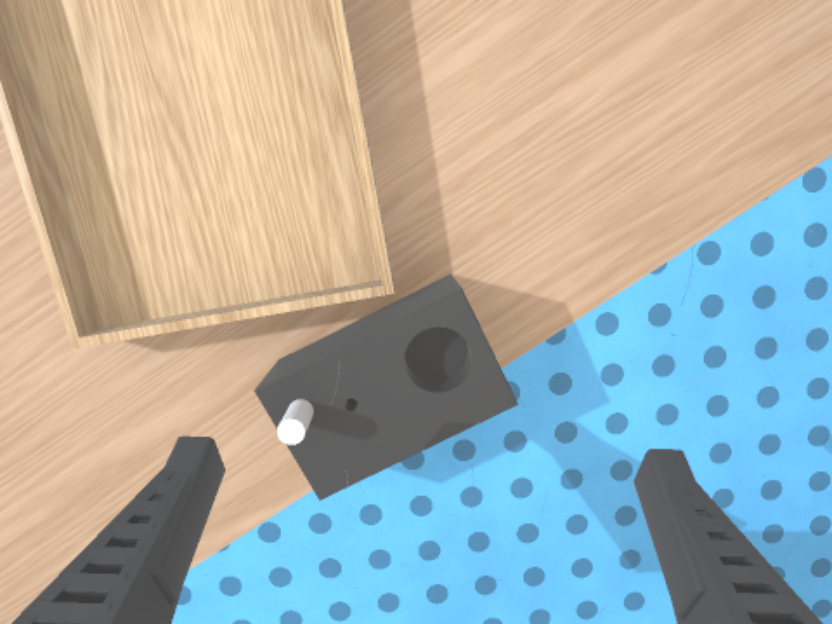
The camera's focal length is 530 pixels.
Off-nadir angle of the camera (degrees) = 11
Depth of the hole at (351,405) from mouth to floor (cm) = 0.7
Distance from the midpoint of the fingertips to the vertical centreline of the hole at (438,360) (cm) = 1.1
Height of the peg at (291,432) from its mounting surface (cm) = 1.8
